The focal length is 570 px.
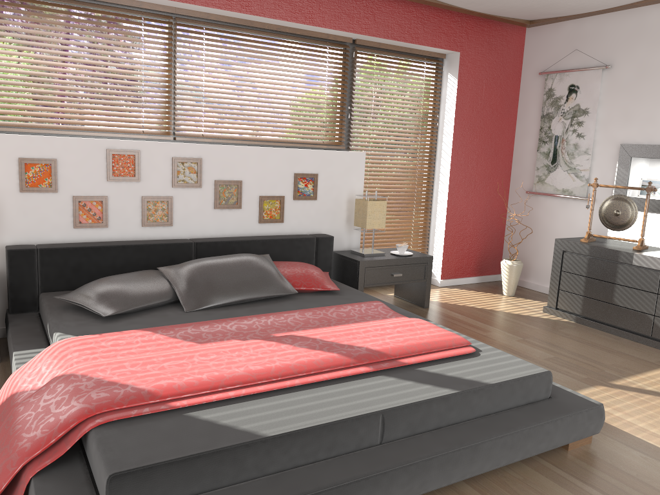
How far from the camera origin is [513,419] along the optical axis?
2273 millimetres

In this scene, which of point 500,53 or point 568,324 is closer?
point 568,324

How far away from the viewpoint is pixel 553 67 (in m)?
5.11

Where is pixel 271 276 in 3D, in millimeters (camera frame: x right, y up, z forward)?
(-352, -175, 3415)

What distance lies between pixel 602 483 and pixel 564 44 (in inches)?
158

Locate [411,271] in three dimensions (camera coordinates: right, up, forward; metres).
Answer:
(0.63, -0.19, 4.42)

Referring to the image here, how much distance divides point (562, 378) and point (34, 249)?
3091mm

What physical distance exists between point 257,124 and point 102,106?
111 cm

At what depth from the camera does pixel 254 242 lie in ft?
13.0

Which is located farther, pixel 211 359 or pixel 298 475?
pixel 211 359

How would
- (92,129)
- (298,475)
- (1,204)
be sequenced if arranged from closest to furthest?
(298,475) → (1,204) → (92,129)

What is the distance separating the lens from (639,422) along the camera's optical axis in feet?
8.97

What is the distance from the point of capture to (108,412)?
73.3 inches

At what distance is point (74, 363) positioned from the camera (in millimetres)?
2240

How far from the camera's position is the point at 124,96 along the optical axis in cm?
386

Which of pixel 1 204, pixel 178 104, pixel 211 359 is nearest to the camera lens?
pixel 211 359

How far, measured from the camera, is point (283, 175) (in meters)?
4.20

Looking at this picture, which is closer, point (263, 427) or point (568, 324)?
point (263, 427)

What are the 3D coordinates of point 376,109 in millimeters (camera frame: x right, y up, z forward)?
(396, 1171, 4841)

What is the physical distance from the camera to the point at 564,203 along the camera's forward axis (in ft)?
16.7

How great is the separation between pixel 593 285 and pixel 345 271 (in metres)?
1.85

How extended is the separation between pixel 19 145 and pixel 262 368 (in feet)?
7.08

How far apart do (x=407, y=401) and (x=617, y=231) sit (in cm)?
298
